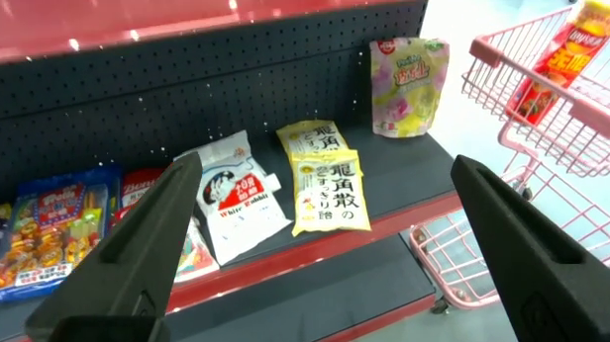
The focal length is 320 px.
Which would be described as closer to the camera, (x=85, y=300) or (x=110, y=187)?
(x=85, y=300)

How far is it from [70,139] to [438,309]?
0.979 m

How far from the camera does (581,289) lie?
7.0 centimetres

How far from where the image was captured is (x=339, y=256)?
947mm

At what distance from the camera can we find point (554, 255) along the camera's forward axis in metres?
0.083

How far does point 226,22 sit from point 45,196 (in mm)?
535

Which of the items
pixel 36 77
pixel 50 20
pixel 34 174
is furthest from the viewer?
pixel 34 174

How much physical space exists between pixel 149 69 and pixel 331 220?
0.398 meters

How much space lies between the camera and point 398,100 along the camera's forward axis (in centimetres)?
67.8

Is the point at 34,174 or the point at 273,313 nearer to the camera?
the point at 34,174

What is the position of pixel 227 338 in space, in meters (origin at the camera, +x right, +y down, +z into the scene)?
(-0.193, 0.418, 0.796)

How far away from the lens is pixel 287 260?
539 mm

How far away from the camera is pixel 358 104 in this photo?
30.24 inches

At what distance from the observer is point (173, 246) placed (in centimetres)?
9.8

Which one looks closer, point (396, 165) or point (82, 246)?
point (82, 246)

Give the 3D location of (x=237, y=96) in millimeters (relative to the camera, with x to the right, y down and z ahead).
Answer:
(-132, -146, 641)

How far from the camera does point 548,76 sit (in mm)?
546

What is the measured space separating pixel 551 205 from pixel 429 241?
715 millimetres

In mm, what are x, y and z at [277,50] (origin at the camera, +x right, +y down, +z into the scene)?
(-50, -223, 608)

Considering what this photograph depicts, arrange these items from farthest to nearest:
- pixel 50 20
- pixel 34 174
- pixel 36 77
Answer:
pixel 34 174 > pixel 36 77 > pixel 50 20

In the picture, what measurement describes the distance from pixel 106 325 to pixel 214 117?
62.5 centimetres

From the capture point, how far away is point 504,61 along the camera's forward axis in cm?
55.7

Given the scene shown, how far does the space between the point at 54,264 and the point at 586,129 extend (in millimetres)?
823
